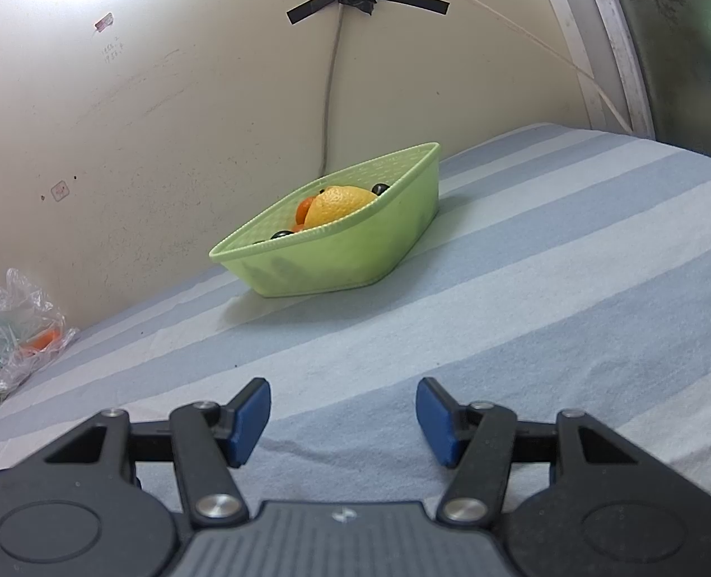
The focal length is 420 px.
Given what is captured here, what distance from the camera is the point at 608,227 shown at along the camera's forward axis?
21.2 cm

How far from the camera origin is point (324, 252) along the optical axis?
265 millimetres

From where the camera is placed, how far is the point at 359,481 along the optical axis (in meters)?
0.150

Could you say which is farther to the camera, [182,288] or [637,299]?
[182,288]

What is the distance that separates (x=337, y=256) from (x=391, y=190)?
5.4cm

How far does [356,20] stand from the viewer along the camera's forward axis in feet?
1.440

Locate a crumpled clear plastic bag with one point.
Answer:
[9, 332]

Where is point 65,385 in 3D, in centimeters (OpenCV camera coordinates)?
(-33.3, 11.2, 38.8)

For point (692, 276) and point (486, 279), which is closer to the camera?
point (692, 276)

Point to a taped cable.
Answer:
[332, 67]

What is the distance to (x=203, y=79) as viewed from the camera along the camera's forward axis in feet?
1.514

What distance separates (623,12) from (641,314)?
1.493ft

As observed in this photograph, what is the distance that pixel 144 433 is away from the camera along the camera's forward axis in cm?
8.1

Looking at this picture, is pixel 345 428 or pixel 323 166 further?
pixel 323 166

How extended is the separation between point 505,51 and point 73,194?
643 millimetres

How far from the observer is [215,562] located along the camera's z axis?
46mm

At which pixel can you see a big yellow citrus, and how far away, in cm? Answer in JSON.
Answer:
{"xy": [338, 203], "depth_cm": 27.9}

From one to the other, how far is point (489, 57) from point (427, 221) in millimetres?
303

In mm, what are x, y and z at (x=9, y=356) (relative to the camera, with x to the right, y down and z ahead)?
(-574, 113, 513)

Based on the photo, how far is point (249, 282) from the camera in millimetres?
334

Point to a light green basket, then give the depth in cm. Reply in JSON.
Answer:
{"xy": [341, 259], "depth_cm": 26.7}
